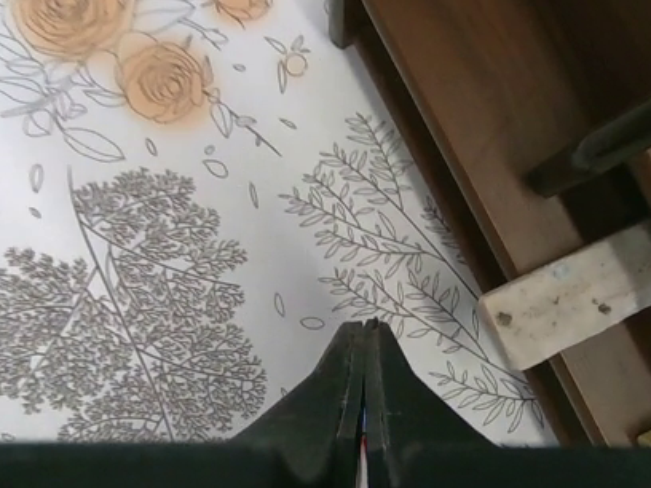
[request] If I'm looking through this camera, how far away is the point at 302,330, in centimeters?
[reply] Its depth is about 20.4 centimeters.
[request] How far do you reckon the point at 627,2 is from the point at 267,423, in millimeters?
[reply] Straight line: 119 millimeters.
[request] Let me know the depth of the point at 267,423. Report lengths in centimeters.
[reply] Around 8.7 centimeters.
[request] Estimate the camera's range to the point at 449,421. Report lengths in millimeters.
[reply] Its depth is about 84 millimeters.
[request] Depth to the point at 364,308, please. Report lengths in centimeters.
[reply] Roughly 20.5 centimeters.
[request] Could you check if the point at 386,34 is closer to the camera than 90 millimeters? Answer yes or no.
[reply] No.
